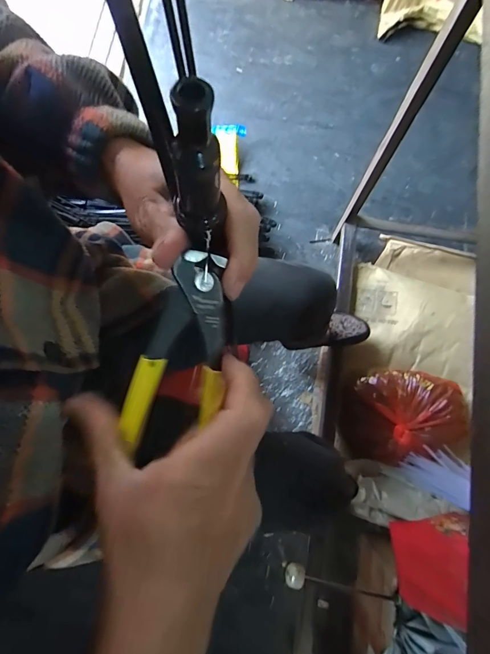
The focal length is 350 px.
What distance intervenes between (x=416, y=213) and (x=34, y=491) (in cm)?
131.4

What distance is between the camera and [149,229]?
191mm

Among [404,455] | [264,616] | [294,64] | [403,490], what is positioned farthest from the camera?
[294,64]

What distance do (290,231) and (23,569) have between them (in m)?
1.064

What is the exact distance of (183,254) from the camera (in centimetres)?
16.5

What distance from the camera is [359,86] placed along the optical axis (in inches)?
50.28

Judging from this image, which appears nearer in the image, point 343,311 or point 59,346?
point 59,346

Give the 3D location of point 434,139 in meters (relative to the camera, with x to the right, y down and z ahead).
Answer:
(0.665, -0.657, 1.213)

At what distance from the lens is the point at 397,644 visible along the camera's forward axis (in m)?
0.704

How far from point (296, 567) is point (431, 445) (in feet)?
1.446

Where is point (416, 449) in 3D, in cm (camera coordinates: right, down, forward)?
(42.1, 29.9, 84.6)

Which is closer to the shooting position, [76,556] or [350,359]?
[76,556]

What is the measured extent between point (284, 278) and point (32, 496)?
0.379 meters

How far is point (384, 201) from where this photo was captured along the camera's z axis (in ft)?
3.974

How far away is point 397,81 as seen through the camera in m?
1.291

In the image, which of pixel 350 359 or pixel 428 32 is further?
pixel 428 32

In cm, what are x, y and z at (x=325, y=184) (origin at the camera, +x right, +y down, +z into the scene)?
(27.6, -48.9, 118.4)

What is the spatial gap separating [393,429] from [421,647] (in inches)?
16.43

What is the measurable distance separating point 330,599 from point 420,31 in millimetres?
1929

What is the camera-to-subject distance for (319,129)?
1.209 m

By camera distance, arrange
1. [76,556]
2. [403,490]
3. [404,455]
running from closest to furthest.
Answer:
[76,556]
[404,455]
[403,490]

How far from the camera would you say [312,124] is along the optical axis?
1.221 metres

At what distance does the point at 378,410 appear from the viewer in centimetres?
88.4
